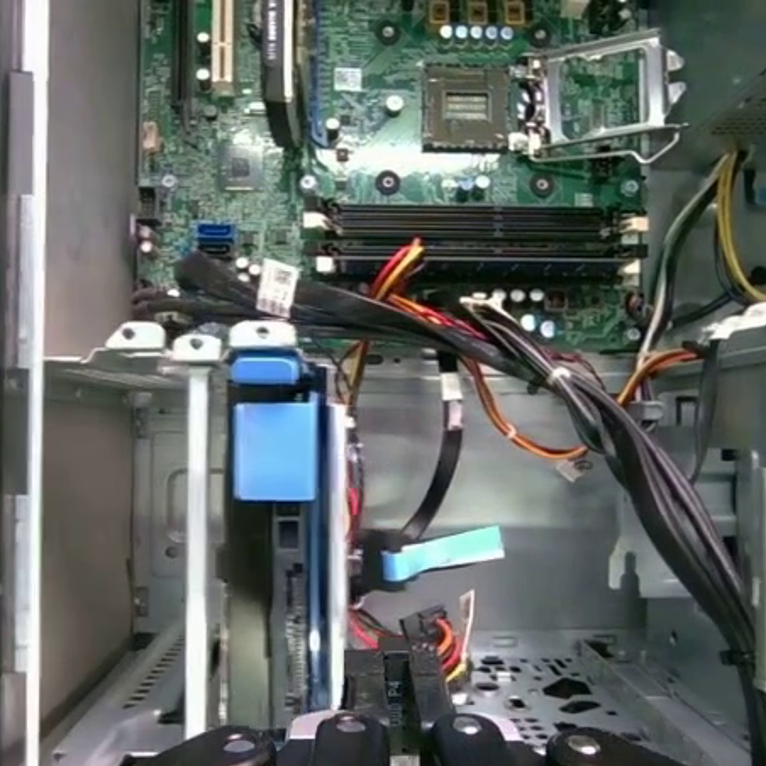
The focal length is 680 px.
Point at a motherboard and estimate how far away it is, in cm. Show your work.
Position in the image: (317, 134)
Endpoints: (139, 176), (641, 176)
Span in the image = 641 - 139 = 502 px
Actual span ≈ 24.3 cm
Depth = focal length × actual span / span in the image = 680 × 24.3 / 502 = 32.9 cm
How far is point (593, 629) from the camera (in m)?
0.34
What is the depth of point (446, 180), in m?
0.33
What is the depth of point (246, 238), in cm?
32.0
